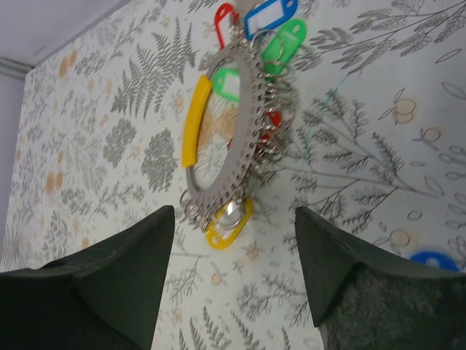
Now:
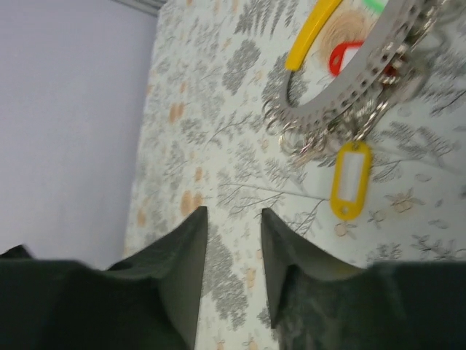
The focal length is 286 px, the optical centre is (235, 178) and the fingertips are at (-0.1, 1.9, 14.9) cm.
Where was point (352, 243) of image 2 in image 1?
[225, 289]
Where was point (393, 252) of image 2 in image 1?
[252, 290]
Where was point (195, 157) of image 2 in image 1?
[80, 227]
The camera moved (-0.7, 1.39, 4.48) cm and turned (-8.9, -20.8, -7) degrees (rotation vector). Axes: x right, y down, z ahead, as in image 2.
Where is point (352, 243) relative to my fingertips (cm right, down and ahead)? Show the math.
In image 1: (225, 289)
Lens distortion: small
Without the rotation = (225, 289) rotated by (8.9, 20.8, 7) degrees = (319, 248)
Disparity in x = 319 - 352 = -33 px
Pixels from centre = 319 - 235 = 84 px
Depth = (focal length * move right - pixels from centre * move ahead) / disparity = (286 * (-0.7) - 84 * 4.48) / (-33) = (-200.2 - 376.32) / (-33) = -576.52 / (-33) = 17.5 cm
Right of the camera = (x - centre x) * depth / focal length = (352 - 235) * 17.5 / 286 = 7.2 cm
Down from the camera = (y - centre y) * depth / focal length = (243 - 178) * 17.5 / 286 = 4.0 cm
From the fingertips = (right, down, depth) - fingertips = (7.2, 4.0, 17.5) - (-0.1, 1.9, 14.9) = (7.3, 2.1, 2.6) cm
Would closing now pinch that exact spot? no
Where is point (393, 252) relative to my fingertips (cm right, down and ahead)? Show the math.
In image 1: (252, 290)
Lens distortion: small
Without the rotation = (252, 290) rotated by (8.9, 20.8, 7) degrees = (347, 256)
Disparity in x = 347 - 393 = -46 px
Pixels from centre = 347 - 235 = 112 px
Depth = (focal length * move right - pixels from centre * move ahead) / disparity = (286 * (-0.7) - 112 * 4.48) / (-46) = (-200.2 - 501.76) / (-46) = -701.96 / (-46) = 15.3 cm
Right of the camera ≈ 8.6 cm
Down from the camera ≈ 4.0 cm
From the fingertips = (right, down, depth) - fingertips = (8.6, 4.0, 15.3) - (-0.1, 1.9, 14.9) = (8.7, 2.1, 0.4) cm
Would closing now pinch that exact spot? no
